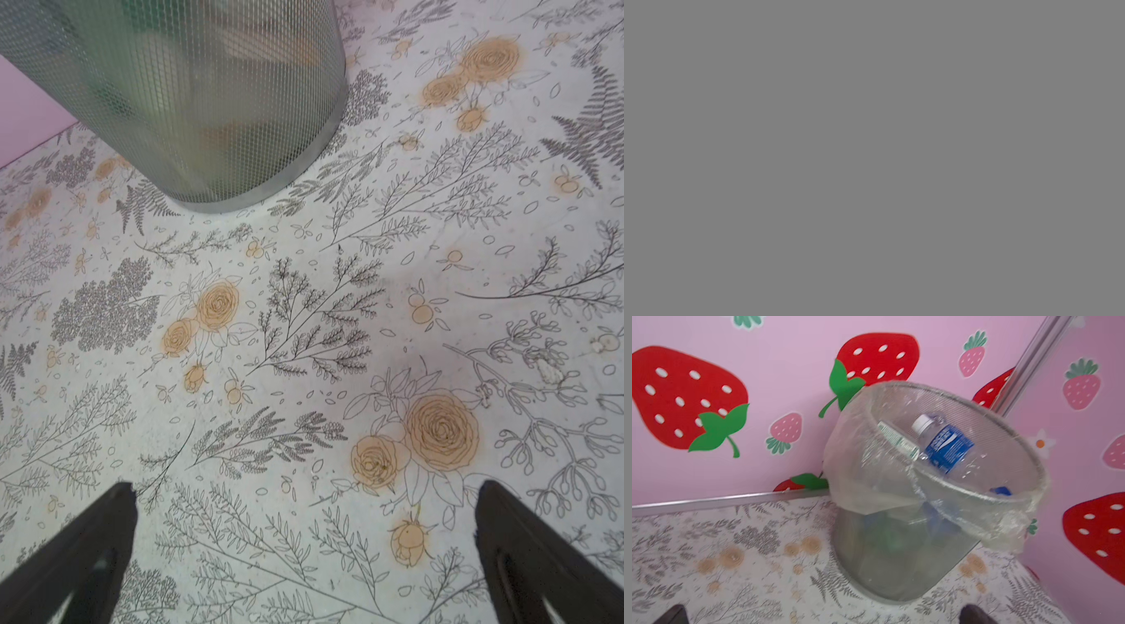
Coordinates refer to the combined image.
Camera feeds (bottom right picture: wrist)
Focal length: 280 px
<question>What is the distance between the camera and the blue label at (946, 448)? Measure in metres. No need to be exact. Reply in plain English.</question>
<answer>The camera sees the blue label at (946, 448) at a depth of 0.45 metres.</answer>
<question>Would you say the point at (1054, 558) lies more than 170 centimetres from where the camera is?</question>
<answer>no</answer>
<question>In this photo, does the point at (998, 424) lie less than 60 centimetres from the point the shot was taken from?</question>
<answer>yes</answer>
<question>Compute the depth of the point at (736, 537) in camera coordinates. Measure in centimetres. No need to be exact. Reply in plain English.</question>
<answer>From the viewpoint of this photo, the point at (736, 537) is 47 centimetres away.</answer>
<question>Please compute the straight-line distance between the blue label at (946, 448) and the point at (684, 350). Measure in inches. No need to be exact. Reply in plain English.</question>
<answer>The distance from the blue label at (946, 448) to the point at (684, 350) is 16 inches.</answer>
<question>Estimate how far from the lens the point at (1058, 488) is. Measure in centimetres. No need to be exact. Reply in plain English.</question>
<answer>Relative to the camera, the point at (1058, 488) sits at a depth of 68 centimetres.</answer>
